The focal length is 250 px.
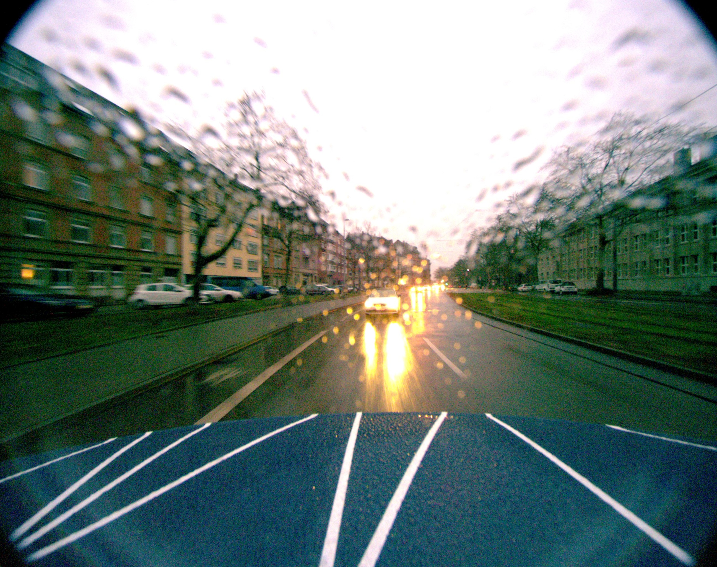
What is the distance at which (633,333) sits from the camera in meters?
6.82

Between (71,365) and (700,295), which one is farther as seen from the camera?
(700,295)

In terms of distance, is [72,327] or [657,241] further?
[657,241]

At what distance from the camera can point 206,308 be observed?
1435 centimetres

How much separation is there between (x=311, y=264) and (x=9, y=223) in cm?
4165

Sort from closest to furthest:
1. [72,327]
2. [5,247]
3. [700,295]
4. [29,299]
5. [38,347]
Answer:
[38,347]
[72,327]
[29,299]
[5,247]
[700,295]

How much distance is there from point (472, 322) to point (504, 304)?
7312mm

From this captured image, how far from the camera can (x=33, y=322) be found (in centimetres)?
848

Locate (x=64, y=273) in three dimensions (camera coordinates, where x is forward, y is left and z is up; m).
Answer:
(22.15, 26.05, 1.14)

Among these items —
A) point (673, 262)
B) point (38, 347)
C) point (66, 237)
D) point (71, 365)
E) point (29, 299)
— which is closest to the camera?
point (71, 365)

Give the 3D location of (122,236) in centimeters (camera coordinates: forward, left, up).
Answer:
(2246, 2115, 443)

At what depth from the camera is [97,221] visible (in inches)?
811

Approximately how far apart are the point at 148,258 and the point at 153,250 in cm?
99

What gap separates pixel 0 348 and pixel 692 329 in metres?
18.2

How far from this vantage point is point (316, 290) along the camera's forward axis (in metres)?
32.7

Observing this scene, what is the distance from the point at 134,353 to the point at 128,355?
0.39 feet

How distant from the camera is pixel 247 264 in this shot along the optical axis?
37606 mm

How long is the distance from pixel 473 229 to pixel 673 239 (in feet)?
162

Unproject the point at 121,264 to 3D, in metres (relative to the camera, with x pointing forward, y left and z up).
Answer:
(22.15, 21.02, 1.95)

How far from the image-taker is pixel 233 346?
7.09 metres

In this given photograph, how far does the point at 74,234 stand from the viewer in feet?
63.3

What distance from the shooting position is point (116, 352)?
6.14m

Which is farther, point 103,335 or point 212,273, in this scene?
point 212,273
